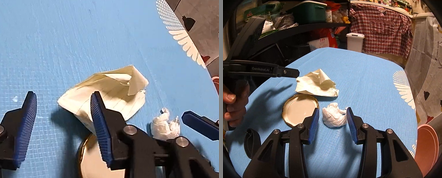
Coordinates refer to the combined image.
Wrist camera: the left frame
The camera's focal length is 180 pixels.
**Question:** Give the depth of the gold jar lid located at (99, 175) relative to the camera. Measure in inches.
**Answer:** 6.0 inches

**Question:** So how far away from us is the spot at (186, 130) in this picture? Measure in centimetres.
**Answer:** 23.3 centimetres

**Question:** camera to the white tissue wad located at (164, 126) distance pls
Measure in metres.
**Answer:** 0.183 metres

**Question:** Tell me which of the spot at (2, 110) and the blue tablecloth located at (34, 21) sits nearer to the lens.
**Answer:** The spot at (2, 110)

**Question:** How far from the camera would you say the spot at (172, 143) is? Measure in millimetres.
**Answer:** 81 millimetres

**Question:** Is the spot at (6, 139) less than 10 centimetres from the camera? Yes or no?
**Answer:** Yes

